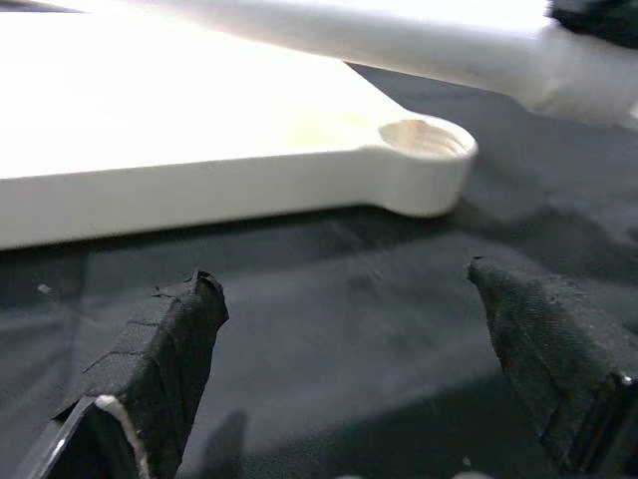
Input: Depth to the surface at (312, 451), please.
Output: Close to 0.128m.
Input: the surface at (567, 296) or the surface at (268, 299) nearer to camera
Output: It's the surface at (567, 296).
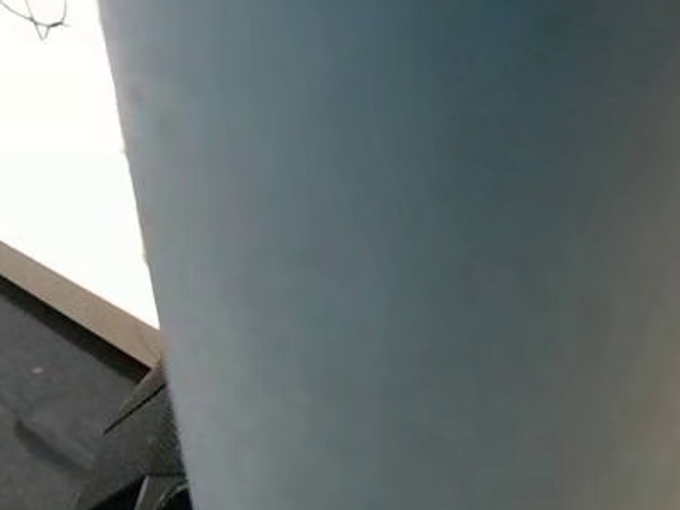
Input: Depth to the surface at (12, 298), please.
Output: Close to 0.366m.
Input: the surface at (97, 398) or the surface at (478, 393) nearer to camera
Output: It's the surface at (478, 393).
